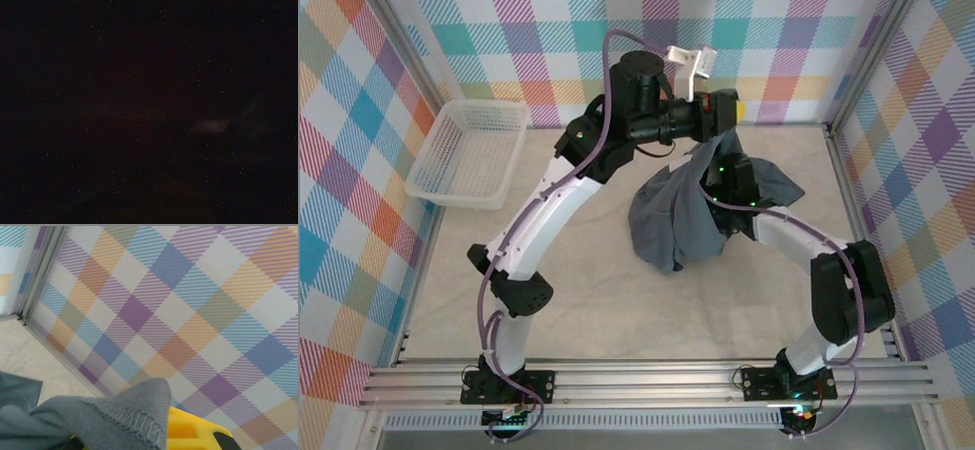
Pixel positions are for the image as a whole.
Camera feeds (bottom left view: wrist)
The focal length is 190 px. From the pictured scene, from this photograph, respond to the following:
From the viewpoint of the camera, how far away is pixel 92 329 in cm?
67.1

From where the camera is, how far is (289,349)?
0.483 metres

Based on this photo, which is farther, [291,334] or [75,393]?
[75,393]

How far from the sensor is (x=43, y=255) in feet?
1.957

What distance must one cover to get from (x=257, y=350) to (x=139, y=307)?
34.6 centimetres

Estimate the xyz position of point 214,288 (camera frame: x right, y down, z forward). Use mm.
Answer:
(168, -126, 495)

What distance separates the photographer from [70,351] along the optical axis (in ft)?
2.432

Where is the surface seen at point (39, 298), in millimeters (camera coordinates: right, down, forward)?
(-402, -145, 700)

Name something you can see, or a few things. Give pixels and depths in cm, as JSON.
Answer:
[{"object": "t-shirt", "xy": [116, 422], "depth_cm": 7.1}]

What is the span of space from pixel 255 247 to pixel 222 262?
0.074 meters

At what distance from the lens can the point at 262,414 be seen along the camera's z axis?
0.567 metres

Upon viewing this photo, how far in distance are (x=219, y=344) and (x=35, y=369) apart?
1.821 feet

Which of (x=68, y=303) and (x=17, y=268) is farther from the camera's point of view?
(x=68, y=303)

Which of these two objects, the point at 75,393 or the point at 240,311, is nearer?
the point at 240,311

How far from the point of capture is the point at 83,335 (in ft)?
2.274

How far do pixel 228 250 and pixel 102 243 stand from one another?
344 mm

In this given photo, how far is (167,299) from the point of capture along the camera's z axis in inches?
21.53

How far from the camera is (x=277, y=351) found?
1.626 ft
